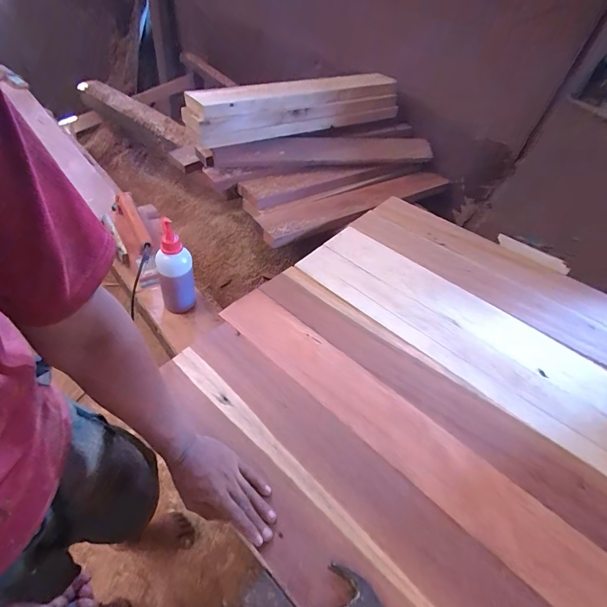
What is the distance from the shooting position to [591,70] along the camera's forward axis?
44.03 inches

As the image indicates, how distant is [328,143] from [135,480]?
106.0 cm

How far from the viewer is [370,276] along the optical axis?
2.680 feet

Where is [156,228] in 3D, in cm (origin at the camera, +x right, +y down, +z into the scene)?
(-37.5, -19.0, 88.7)

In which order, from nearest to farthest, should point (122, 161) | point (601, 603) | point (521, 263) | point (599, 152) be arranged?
point (601, 603) → point (521, 263) → point (599, 152) → point (122, 161)

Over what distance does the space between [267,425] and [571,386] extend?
55.4cm

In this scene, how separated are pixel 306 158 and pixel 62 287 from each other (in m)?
0.960

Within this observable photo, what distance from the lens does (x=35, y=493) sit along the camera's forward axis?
0.397 meters

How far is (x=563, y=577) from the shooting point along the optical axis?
44.8 centimetres

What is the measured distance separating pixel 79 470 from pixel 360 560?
0.426 meters

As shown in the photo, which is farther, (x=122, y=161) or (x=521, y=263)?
(x=122, y=161)

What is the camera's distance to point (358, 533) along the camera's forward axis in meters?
0.471

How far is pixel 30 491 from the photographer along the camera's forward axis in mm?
385

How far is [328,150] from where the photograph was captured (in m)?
1.121

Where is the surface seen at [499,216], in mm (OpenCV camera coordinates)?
(748, -332, 1327)

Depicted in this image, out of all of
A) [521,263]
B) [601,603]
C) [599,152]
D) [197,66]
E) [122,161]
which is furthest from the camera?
[197,66]

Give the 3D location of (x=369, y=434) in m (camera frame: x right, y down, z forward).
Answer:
(0.107, 0.213, 0.566)

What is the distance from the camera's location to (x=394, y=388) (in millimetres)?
623

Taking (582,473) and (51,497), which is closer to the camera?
(51,497)

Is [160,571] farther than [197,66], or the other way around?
[197,66]

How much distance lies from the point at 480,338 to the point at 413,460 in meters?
0.306

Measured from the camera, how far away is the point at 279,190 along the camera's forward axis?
1028 mm

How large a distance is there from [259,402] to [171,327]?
0.996 feet
